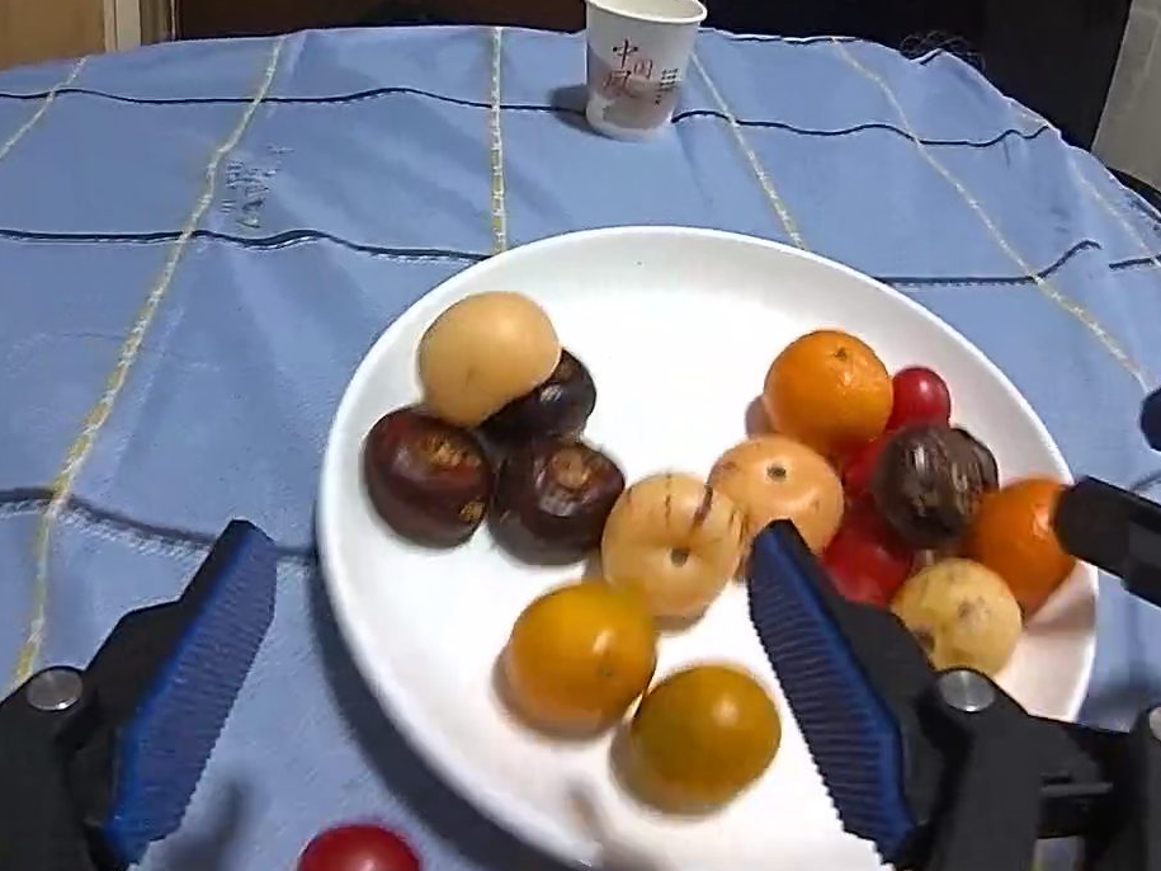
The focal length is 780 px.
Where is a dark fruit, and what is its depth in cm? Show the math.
Position in the image: (425, 470)
Edge pixels: (363, 456), (487, 504)
Span in pixels = sqrt((487 - 363)^2 + (504 - 456)^2) = 133 px
Physical span: about 3.9 cm
Depth = focal length * physical span / span in pixels = 780 * 3.9 / 133 = 22.9 cm
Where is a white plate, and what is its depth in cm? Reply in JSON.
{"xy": [679, 320], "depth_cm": 30.9}
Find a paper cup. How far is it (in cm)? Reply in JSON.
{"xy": [636, 28], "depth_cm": 40.3}
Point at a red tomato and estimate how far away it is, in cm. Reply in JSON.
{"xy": [918, 389], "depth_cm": 25.6}
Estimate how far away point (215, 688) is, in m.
0.090
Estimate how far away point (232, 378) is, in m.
0.287
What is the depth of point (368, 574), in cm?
19.8
